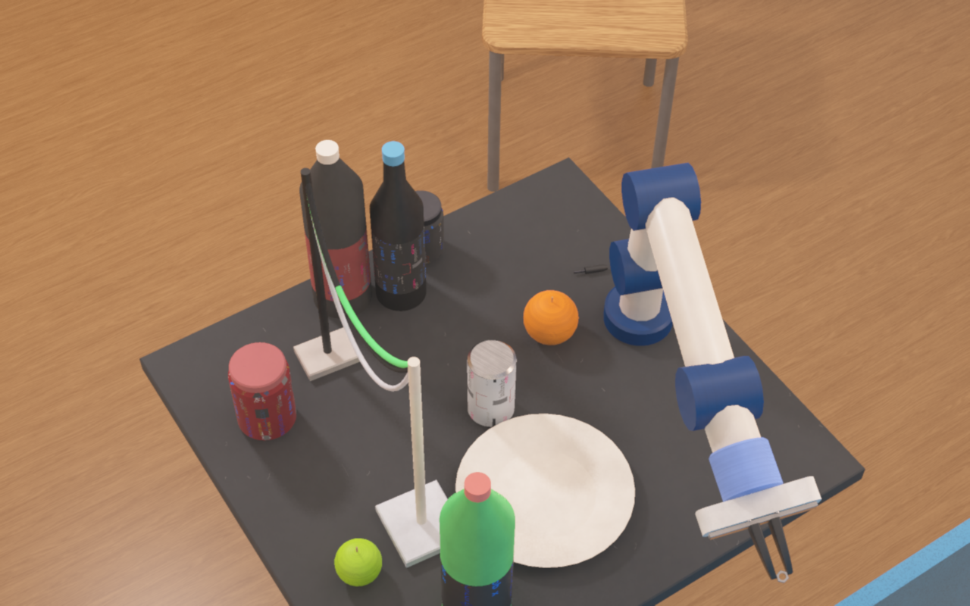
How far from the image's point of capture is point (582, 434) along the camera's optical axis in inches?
80.09

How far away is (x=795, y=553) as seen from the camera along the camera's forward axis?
2.88 meters

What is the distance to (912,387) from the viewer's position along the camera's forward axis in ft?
10.29

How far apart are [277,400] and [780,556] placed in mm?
693

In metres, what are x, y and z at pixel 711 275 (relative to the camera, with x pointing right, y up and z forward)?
(0.511, 0.062, 3.328)

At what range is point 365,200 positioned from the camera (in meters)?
3.46

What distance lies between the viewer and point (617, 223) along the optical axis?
2.30 m

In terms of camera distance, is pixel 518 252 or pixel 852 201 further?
pixel 852 201

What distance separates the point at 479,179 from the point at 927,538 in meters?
1.31

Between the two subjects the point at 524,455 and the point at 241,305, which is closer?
the point at 524,455

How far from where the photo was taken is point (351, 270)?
210.2cm

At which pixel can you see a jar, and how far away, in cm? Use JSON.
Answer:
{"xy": [262, 391], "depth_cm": 195.2}

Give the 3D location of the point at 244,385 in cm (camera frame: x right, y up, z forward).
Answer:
(-31.8, -10.9, 194.6)

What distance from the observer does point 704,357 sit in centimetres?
178.6

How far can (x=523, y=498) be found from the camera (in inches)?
78.02

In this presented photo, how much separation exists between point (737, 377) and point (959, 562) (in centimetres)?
37.2

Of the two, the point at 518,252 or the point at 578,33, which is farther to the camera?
the point at 578,33

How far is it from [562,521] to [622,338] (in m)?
0.32
